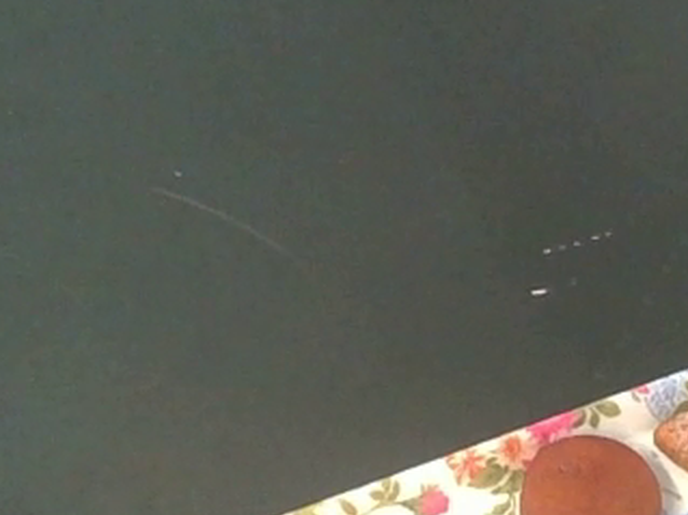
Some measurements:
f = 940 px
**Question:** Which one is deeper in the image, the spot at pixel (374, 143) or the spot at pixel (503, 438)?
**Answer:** The spot at pixel (374, 143)

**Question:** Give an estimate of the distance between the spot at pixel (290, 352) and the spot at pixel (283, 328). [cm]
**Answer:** 1.1 cm

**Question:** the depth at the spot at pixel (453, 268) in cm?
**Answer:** 36.9 cm

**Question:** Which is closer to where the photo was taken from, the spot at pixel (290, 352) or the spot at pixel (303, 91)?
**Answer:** The spot at pixel (290, 352)

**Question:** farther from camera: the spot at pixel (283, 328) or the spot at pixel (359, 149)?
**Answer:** The spot at pixel (359, 149)

